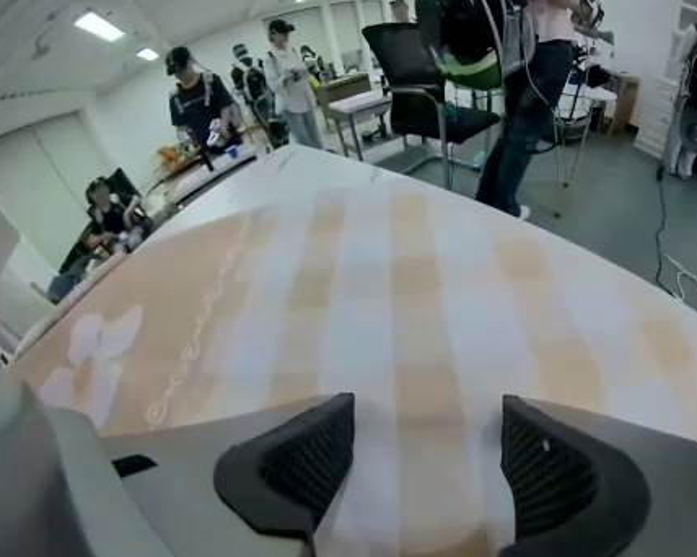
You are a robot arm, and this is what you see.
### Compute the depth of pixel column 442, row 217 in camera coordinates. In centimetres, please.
About 18.2 cm from the camera.

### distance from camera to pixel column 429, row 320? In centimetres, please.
It's 13.3 cm away.

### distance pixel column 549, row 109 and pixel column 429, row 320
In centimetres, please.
Straight line: 101.0 cm.

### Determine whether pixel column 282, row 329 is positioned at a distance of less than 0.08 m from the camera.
No

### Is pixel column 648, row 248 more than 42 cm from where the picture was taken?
Yes

